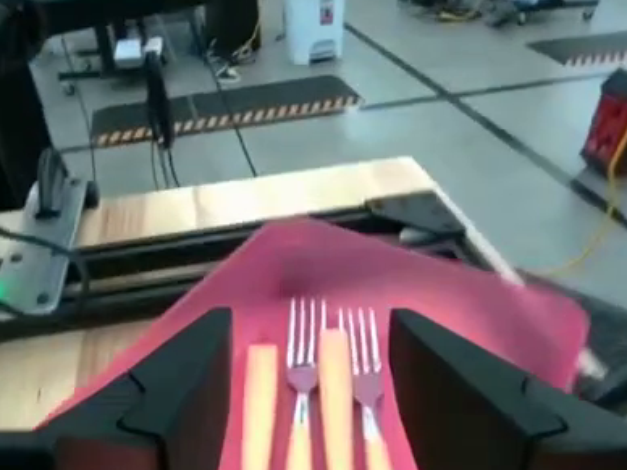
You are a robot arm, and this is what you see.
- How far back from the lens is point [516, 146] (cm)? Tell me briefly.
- Along the camera's viewing axis, point [516, 146] is 243.8 cm out.
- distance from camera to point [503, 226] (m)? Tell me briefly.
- From the lens, point [503, 226] is about 1.936 m away.
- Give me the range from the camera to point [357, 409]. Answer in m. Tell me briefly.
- The distance from the camera to point [357, 409] is 0.292 m.
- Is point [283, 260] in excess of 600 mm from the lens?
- No.
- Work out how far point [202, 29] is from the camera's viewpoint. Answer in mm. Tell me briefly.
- The estimated depth of point [202, 29] from the camera is 3423 mm.
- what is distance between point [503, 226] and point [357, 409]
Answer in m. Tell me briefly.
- The actual distance between point [503, 226] and point [357, 409] is close to 1.772 m.
